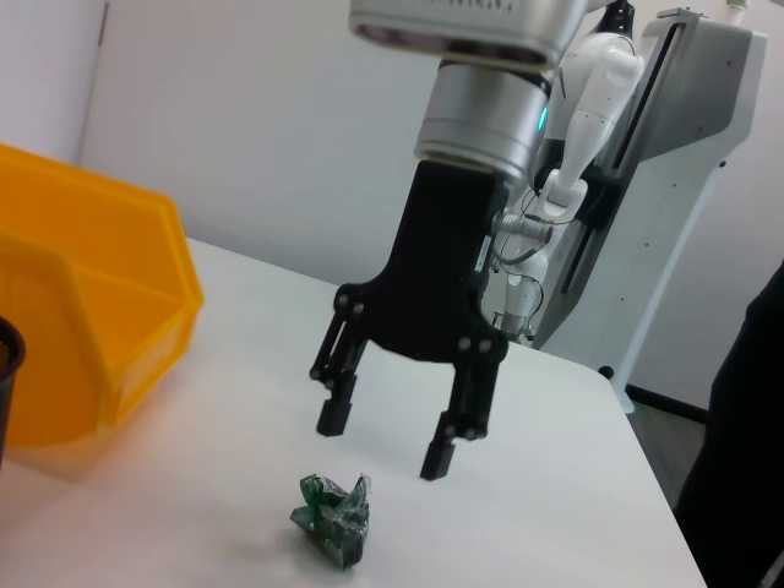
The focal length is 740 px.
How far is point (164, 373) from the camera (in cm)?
45.2
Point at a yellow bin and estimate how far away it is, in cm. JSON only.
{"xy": [74, 319], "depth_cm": 35.6}
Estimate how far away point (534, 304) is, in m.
1.85
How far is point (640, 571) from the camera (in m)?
0.46
